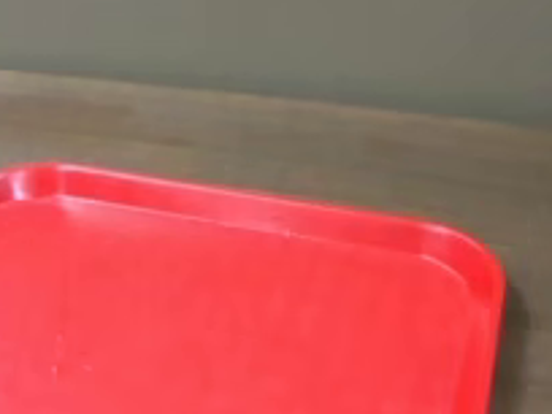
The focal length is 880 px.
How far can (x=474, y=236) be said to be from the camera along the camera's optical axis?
48.0 cm

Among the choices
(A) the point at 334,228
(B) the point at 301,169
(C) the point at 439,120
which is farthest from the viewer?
(C) the point at 439,120

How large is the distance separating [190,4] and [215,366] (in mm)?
326

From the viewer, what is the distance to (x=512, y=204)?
508mm

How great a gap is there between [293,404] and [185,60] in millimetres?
351

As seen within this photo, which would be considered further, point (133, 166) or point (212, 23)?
point (212, 23)

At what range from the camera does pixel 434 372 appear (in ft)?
1.261

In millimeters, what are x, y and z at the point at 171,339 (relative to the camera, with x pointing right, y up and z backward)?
(-46, -59, -407)

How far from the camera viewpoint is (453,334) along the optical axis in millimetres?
405

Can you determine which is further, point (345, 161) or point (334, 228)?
point (345, 161)

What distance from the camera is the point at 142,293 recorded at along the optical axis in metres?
0.437

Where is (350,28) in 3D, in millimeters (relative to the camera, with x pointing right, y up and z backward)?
(53, 126, -611)

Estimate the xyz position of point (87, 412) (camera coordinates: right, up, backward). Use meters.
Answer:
(-0.074, -0.082, -0.368)

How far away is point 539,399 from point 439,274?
9.2 cm

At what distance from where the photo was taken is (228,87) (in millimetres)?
658

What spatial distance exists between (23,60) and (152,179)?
0.813 feet

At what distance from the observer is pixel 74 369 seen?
39.1 centimetres

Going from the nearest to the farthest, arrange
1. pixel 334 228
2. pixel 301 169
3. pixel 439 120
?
1. pixel 334 228
2. pixel 301 169
3. pixel 439 120

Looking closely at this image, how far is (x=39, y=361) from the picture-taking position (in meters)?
0.397

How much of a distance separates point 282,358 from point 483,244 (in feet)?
0.463

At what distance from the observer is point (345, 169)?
0.548 metres

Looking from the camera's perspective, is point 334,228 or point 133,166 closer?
point 334,228

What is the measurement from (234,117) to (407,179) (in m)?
0.144
